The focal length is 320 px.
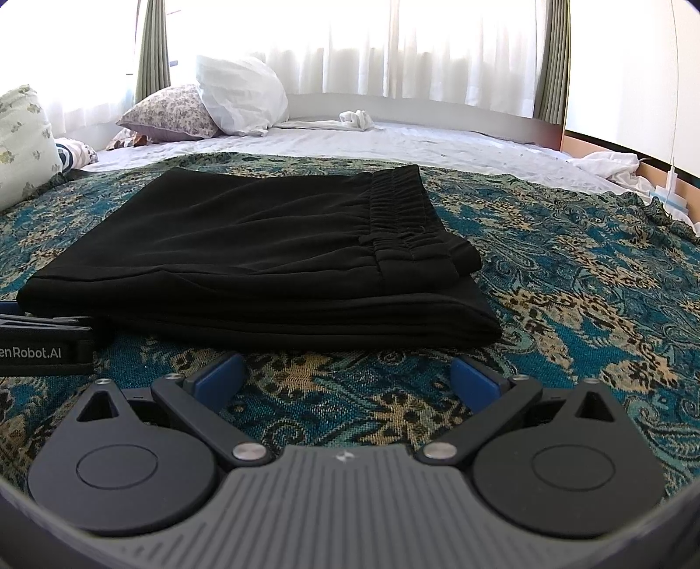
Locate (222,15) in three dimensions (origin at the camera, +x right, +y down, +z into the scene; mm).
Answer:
(-681, -1437, 1268)

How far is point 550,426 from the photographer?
0.06m

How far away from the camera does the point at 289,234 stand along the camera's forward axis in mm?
219

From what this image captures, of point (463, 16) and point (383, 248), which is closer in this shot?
point (383, 248)

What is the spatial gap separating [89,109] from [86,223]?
145.6 centimetres

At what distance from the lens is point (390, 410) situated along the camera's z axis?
0.429ft

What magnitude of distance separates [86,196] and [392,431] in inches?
23.36

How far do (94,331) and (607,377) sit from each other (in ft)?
0.97

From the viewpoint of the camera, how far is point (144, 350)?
150 millimetres

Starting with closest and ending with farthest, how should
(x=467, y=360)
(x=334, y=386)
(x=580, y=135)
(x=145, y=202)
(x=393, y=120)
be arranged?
(x=467, y=360) → (x=334, y=386) → (x=145, y=202) → (x=580, y=135) → (x=393, y=120)

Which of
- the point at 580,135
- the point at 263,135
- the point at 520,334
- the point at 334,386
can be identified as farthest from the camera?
the point at 580,135

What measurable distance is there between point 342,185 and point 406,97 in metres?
1.48

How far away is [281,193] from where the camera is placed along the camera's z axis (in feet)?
0.91

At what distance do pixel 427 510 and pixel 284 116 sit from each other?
63.57 inches

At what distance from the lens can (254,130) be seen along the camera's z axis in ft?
3.22

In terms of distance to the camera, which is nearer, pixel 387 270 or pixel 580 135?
pixel 387 270

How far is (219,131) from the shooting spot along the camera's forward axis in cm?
104.6

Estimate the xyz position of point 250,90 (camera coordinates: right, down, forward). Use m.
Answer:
(-0.344, -0.667, 0.996)

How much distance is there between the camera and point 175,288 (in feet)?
0.51

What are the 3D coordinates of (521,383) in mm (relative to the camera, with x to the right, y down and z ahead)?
(50, 30, 81)

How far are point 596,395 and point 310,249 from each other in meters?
0.17

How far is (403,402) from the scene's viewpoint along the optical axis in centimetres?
13.4
